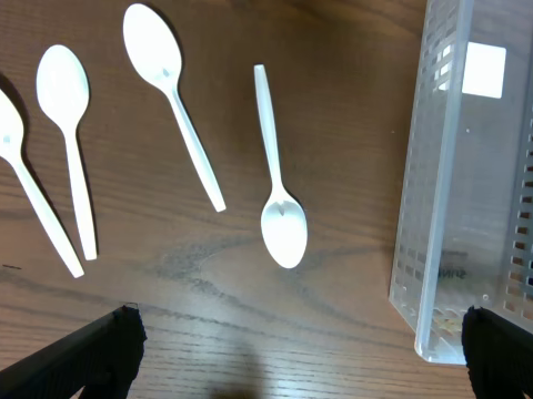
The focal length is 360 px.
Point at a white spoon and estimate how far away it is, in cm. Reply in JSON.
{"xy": [282, 214], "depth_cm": 30.1}
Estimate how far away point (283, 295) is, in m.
0.306
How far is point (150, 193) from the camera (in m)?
0.289
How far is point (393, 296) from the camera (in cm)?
30.9
